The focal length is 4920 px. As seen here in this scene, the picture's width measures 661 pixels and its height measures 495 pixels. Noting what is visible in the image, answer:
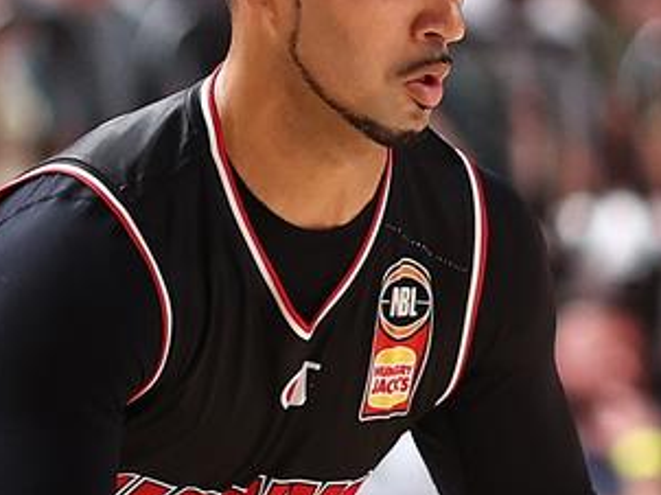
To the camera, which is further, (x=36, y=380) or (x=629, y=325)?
(x=629, y=325)

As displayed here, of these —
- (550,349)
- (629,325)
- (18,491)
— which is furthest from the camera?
(629,325)

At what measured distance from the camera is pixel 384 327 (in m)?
5.22

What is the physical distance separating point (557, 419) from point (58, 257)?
1023 millimetres

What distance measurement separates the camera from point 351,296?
518cm

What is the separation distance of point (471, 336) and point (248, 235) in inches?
16.4

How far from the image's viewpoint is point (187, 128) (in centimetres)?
509

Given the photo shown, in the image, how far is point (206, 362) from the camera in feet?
16.2

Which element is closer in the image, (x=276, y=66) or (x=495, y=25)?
(x=276, y=66)

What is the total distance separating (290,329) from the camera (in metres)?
5.07

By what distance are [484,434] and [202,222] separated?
0.66 meters

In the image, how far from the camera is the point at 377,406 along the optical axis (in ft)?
17.3

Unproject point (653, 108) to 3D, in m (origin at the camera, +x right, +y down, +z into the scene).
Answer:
(0.94, -0.40, 14.29)

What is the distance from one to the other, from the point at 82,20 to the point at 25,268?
776 centimetres

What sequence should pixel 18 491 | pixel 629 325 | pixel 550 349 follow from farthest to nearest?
pixel 629 325, pixel 550 349, pixel 18 491

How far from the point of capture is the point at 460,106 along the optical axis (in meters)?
12.9

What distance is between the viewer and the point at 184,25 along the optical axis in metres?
11.9

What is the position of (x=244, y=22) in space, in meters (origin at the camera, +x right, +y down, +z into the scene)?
(-0.09, -0.23, 5.09)

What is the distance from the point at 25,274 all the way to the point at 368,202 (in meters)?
0.69

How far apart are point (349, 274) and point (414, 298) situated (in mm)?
118

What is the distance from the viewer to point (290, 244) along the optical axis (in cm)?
508

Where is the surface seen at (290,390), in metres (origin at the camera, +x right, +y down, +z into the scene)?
(-0.04, 0.15, 5.11)

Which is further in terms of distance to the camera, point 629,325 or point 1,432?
point 629,325
